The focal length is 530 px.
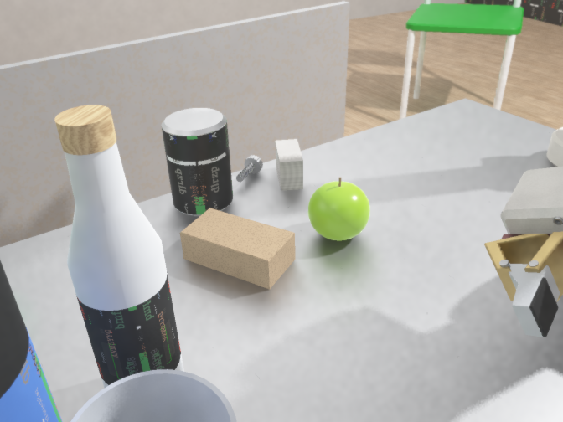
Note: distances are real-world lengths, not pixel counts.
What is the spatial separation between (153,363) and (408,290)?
257mm

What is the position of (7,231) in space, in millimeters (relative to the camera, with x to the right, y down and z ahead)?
(-482, 36, 903)

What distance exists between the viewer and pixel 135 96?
92.8 centimetres

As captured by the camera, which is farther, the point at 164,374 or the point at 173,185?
the point at 173,185

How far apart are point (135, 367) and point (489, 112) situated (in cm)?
71.8

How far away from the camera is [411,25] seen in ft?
7.261

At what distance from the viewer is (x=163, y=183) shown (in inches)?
40.93

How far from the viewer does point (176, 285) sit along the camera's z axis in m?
0.518

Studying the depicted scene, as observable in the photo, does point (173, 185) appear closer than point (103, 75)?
Yes

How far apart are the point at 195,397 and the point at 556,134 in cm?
60.6

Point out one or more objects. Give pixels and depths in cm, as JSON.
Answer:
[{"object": "can", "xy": [198, 160], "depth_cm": 57.9}, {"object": "bolt", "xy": [251, 167], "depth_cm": 69.4}, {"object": "bottle", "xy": [115, 255], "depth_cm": 30.7}, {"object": "block", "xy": [289, 164], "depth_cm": 65.1}]

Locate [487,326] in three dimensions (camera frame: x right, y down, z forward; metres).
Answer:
(0.176, 0.099, 0.466)

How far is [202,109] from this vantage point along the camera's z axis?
0.615m

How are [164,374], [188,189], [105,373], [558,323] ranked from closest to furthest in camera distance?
[164,374] → [105,373] → [558,323] → [188,189]

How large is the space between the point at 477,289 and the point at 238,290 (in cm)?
22.5

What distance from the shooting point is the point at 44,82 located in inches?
32.76

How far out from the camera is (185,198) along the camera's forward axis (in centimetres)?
60.7

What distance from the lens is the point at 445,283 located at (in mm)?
514
